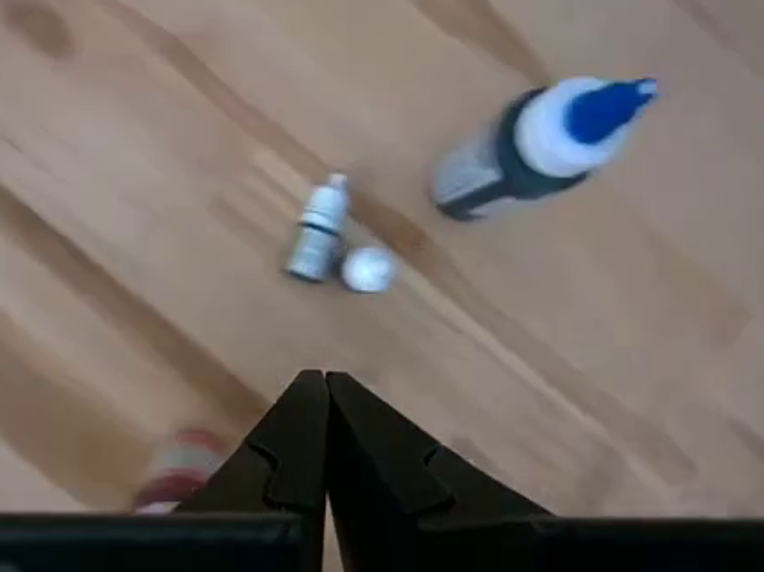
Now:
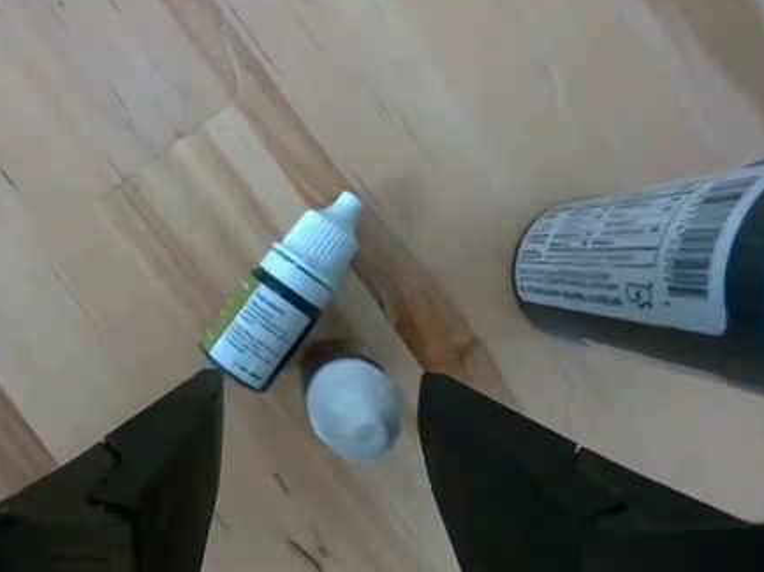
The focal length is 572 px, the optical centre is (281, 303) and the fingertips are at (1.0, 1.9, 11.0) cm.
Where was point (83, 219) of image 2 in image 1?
[199, 222]
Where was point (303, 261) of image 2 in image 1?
[324, 210]
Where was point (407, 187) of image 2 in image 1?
[365, 164]
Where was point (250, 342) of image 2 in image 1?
[311, 257]
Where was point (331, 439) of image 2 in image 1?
[367, 282]
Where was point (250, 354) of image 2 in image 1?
[313, 263]
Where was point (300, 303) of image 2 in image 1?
[328, 231]
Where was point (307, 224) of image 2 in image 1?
[320, 192]
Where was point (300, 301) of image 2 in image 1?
[328, 230]
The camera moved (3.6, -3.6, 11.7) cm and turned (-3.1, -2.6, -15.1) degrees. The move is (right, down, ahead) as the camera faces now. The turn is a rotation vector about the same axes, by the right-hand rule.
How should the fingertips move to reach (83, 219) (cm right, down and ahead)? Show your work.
Match in image 1: (199, 222)
Lens distortion: small
Without the rotation = (199, 222) rotated by (3.1, 2.6, 15.1) degrees = (252, 176)
Parallax in x = 252 - 83 = 169 px
Pixels from centre = 252 - 281 = -29 px
Depth = (focal length · move right - pixels from centre · move ahead) / parallax = (572 · 3.6 - (-29) · 11.7) / 169 = (2059.2 - (-339.3)) / 169 = 2398.5 / 169 = 14.2 cm
Right of the camera = (x - centre x) · depth / focal length = (83 - 281) · 14.2 / 572 = -4.9 cm
Down from the camera = (y - centre y) · depth / focal length = (219 - 303) · 14.2 / 572 = -2.1 cm
From the fingertips = (right, down, depth) - fingertips = (-4.9, -2.1, 14.2) - (1.0, 1.9, 11.0) = (-5.9, -4.0, 3.2) cm
Would closing now pinch that exact spot? no
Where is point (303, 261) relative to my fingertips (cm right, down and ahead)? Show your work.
Match in image 1: (324, 210)
Lens distortion: small
Without the rotation = (324, 210) rotated by (3.1, 2.6, 15.1) degrees = (378, 196)
Parallax in x = 378 - 303 = 75 px
Pixels from centre = 378 - 281 = 97 px
Depth = (focal length · move right - pixels from centre · move ahead) / parallax = (572 · 3.6 - 97 · 11.7) / 75 = (2059.2 - 1134.9) / 75 = 924.3 / 75 = 12.3 cm
Right of the camera = (x - centre x) · depth / focal length = (303 - 281) · 12.3 / 572 = 0.5 cm
Down from the camera = (y - centre y) · depth / focal length = (261 - 303) · 12.3 / 572 = -0.9 cm
From the fingertips = (right, down, depth) - fingertips = (0.5, -0.9, 12.3) - (1.0, 1.9, 11.0) = (-0.5, -2.8, 1.3) cm
Would closing now pinch that exact spot? no
